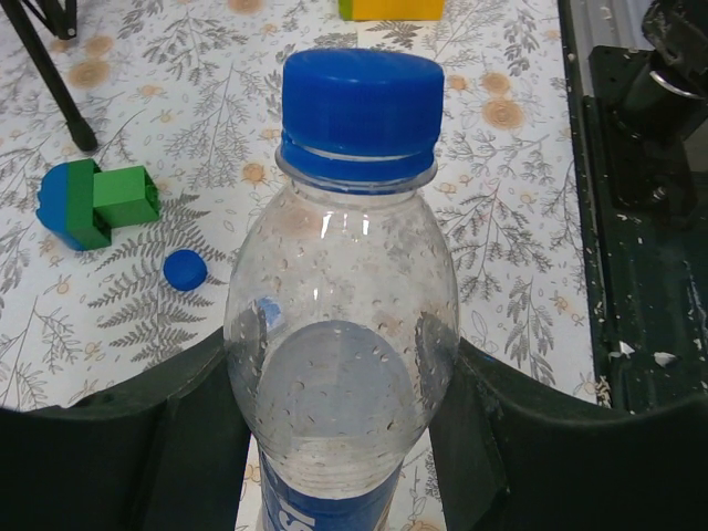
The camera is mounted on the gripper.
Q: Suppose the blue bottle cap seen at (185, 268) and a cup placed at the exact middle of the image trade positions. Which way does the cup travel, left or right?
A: left
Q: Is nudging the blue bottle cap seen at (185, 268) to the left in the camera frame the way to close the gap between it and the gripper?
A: no
